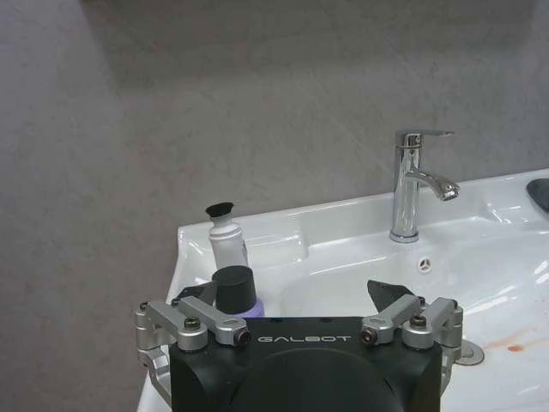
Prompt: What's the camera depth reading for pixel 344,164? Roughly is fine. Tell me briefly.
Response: From the lens, pixel 344,164 is about 621 mm away.

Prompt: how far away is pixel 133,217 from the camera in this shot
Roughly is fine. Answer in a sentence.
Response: The estimated depth of pixel 133,217 from the camera is 577 mm.

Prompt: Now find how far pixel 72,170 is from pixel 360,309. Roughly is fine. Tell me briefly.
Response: distance from pixel 360,309 to pixel 72,170 is roughly 509 mm

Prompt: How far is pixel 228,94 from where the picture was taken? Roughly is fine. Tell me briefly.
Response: The distance between the lens and pixel 228,94 is 552 mm.

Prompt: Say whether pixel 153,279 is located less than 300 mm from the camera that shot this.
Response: No

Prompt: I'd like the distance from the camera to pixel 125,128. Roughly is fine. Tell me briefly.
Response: By my estimate, pixel 125,128 is 538 mm from the camera.

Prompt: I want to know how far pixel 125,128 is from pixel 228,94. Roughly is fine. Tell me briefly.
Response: Between pixel 125,128 and pixel 228,94, the distance is 174 mm.

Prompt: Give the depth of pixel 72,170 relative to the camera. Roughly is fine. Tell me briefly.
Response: The range from the camera to pixel 72,170 is 541 mm.

